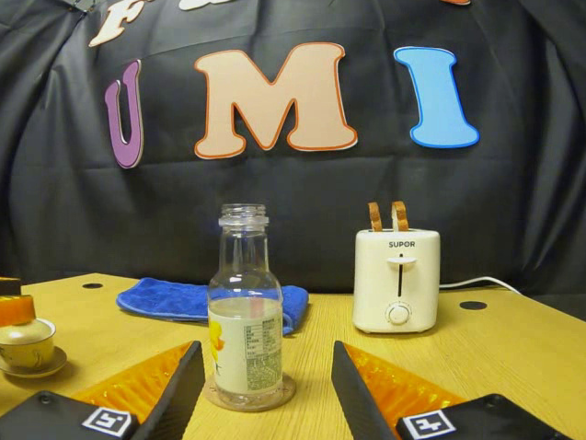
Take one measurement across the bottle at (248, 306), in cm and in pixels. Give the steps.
Physical size ≈ 5.1 cm
Opposite edges: (208, 307), (281, 306)
Apparent size = sqrt((281 - 208)^2 + (307 - 306)^2) = 73 px
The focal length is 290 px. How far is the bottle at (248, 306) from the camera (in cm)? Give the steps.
Depth = focal length * physical size / apparent size = 290 * 5.1 / 73 = 20.3 cm
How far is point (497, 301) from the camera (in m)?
0.413
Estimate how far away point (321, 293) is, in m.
0.617
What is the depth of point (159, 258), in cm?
72.1
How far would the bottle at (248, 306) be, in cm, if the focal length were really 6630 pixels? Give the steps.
Depth = focal length * physical size / apparent size = 6630 * 5.1 / 73 = 463.2 cm
